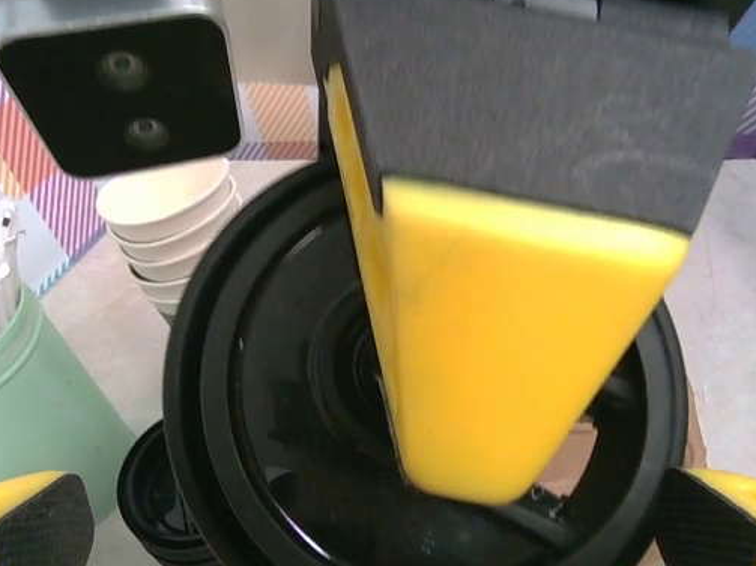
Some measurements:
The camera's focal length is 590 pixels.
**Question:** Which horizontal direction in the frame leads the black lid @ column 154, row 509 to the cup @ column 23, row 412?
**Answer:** Left

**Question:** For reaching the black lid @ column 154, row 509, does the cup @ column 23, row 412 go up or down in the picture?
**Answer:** Down

